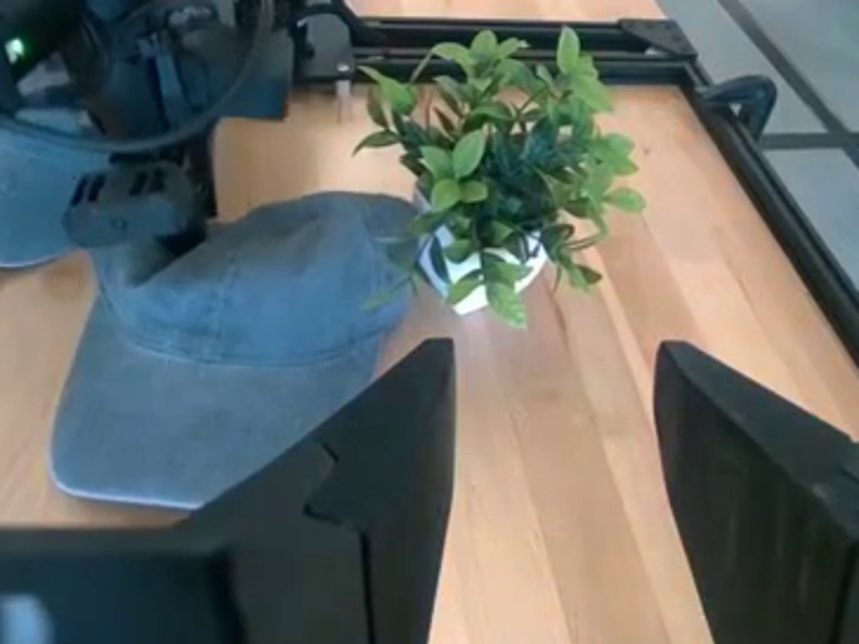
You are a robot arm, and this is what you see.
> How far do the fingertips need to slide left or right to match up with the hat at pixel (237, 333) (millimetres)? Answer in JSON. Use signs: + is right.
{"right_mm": -146}
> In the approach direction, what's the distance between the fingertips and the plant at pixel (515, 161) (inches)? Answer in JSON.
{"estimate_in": 12.2}
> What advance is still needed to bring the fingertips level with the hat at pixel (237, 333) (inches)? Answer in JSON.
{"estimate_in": 10.9}
